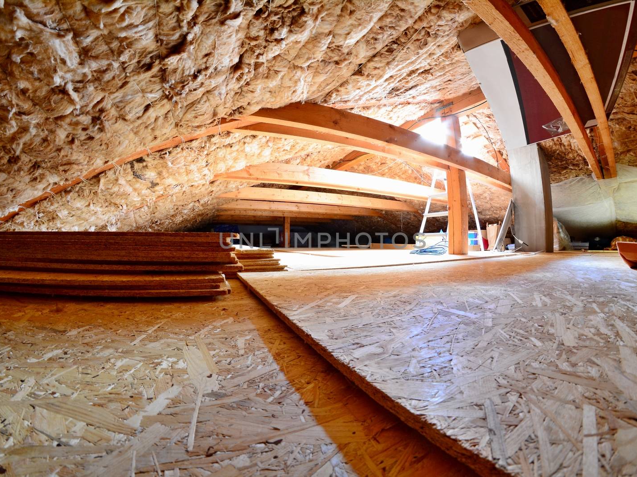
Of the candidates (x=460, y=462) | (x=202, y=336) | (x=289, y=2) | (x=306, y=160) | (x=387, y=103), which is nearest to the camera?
(x=460, y=462)

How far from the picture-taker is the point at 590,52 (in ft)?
5.01

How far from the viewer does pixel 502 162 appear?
510 centimetres

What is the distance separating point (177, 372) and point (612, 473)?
79cm

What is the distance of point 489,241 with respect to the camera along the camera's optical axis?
570 centimetres

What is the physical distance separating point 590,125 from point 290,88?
9.31 ft

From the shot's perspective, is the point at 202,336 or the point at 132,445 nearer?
the point at 132,445

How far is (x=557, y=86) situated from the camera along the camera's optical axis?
1.76 m

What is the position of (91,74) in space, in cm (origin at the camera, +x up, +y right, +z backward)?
(80, -111, -131)

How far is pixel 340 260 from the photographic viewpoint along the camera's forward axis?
10.8 feet

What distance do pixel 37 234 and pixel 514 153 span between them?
5895 millimetres

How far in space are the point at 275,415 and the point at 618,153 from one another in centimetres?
632

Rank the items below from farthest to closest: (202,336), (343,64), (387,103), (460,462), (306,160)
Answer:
(306,160) > (387,103) > (343,64) > (202,336) > (460,462)

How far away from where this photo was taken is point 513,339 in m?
0.68

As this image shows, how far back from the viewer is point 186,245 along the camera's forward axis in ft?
5.45

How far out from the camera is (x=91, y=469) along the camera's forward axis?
0.40m

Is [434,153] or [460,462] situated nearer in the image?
[460,462]

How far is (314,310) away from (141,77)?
5.04ft

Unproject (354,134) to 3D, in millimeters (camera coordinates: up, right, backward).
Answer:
(1019, 359, -2583)

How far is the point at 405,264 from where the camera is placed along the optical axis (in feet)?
8.81

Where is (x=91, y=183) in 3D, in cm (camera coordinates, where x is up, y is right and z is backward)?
(55, -227, -266)

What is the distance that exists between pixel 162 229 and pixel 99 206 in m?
3.03
